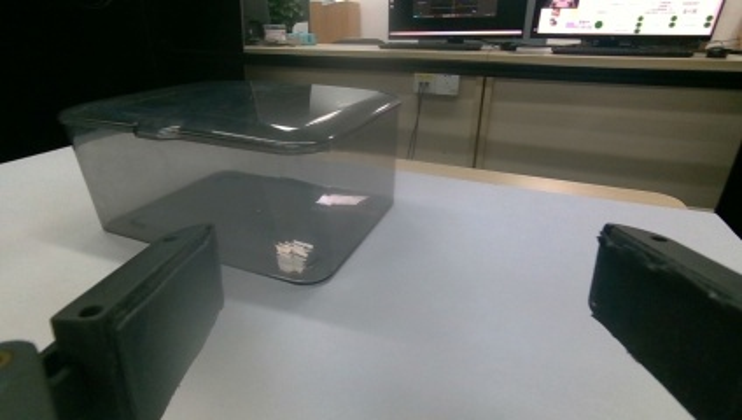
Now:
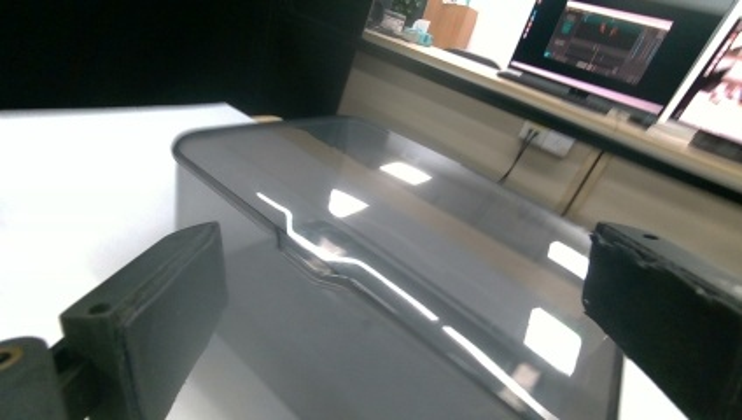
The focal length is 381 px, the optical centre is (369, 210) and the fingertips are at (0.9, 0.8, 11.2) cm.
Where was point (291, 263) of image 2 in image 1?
[148, 141]
